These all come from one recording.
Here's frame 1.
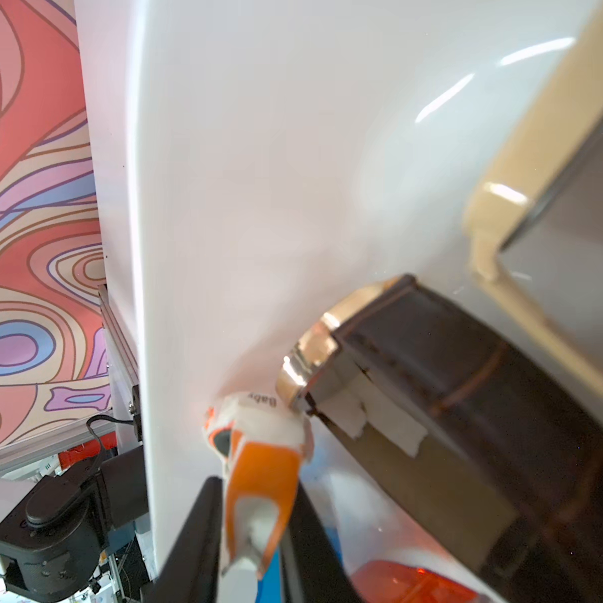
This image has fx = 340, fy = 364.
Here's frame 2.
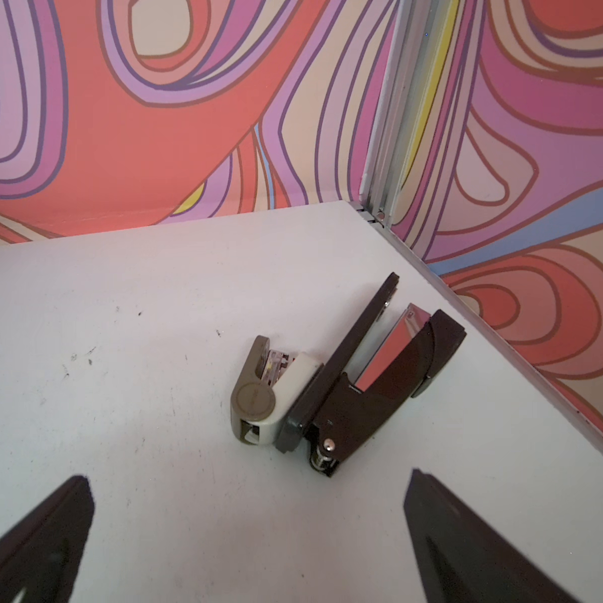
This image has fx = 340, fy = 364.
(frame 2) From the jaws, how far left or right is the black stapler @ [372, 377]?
Best guess: 2.9 inches to the right.
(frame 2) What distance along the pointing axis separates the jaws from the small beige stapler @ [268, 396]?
3.6 inches ahead.
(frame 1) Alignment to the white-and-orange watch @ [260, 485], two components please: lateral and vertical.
Roughly 0.0 inches to the right and 0.5 inches up.
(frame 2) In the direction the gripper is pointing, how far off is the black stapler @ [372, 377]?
The black stapler @ [372, 377]: 4.5 inches.
